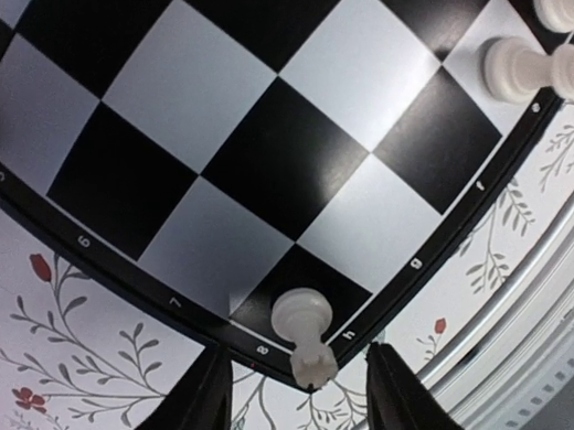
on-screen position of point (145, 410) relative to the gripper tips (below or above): below
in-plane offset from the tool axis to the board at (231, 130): left by 1.7 centimeters / up by 5.7 centimeters
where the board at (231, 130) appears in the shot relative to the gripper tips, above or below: above
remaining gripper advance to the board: 2.3 centimeters
